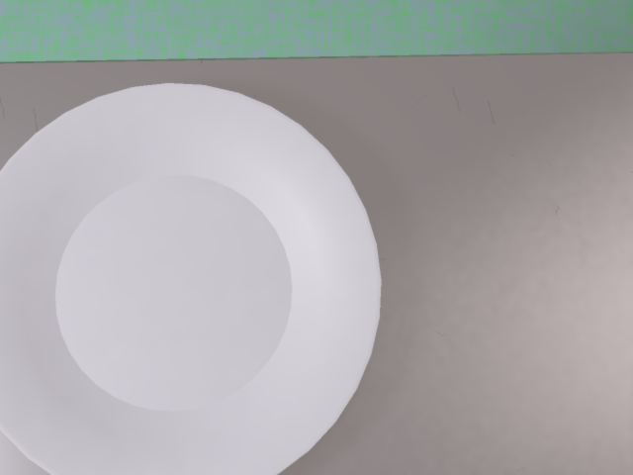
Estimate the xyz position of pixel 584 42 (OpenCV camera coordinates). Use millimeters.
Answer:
(465, -339, 1599)

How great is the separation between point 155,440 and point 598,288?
0.291 m

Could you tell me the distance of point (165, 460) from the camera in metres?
0.552

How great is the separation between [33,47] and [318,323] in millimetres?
1213

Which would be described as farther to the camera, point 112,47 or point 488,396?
point 112,47

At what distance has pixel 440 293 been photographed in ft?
1.908

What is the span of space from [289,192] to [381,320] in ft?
0.325

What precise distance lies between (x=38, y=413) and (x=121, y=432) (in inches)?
2.01

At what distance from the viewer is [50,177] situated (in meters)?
0.581

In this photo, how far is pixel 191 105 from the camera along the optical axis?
583mm

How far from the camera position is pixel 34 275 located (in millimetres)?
577

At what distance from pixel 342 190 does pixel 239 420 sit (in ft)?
0.505

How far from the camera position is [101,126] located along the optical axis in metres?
0.583

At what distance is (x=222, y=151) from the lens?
0.588 metres

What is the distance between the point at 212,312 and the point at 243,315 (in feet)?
0.065

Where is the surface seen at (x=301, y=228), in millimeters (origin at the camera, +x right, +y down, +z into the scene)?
(-10, -6, 580)

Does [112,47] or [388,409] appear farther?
[112,47]

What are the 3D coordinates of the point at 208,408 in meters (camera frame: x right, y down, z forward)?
(-0.067, 0.105, 0.566)

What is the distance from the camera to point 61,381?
1.858ft

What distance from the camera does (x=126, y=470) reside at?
0.548 metres
